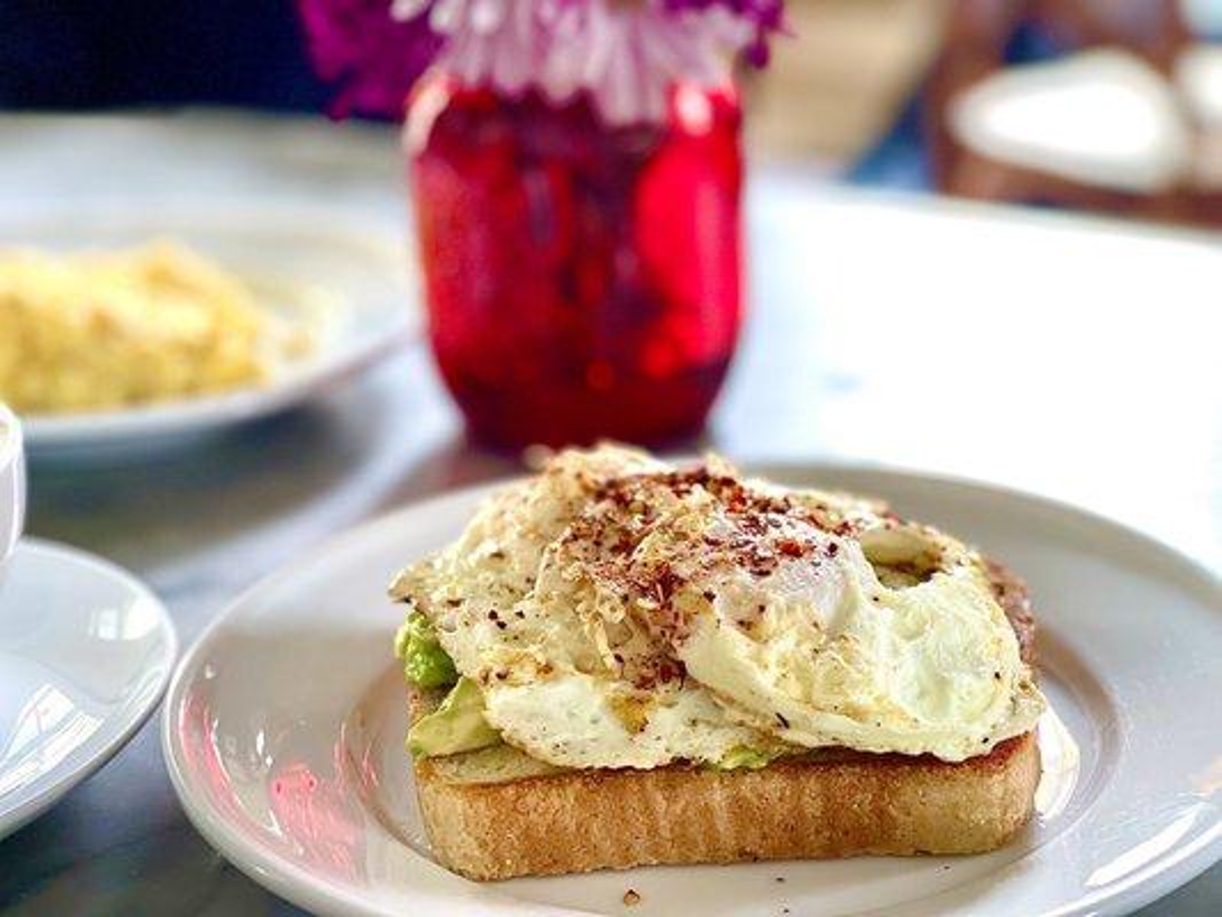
the red glass jar or the toast slice farther away: red glass jar
the red glass jar est. width (mm): 90
the toast slice length (mm): 120
